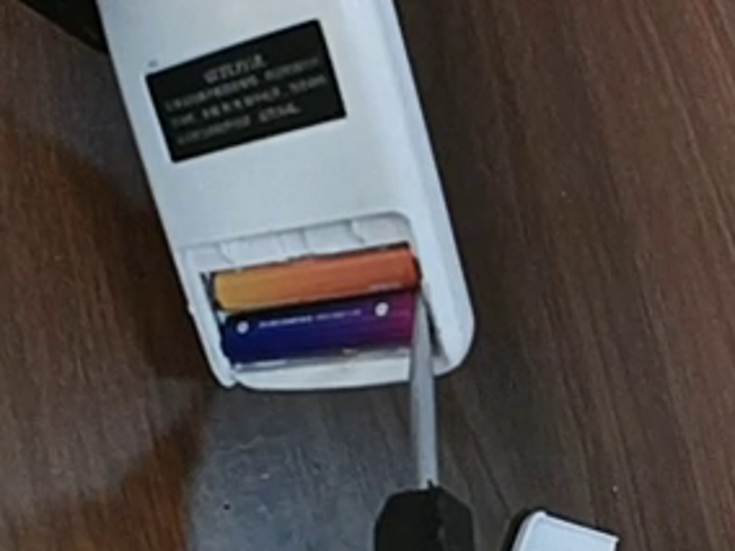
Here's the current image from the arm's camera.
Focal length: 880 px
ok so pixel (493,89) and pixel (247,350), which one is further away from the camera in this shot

pixel (493,89)

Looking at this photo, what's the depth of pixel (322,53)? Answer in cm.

approximately 14.0 cm

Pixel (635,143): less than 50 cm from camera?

yes

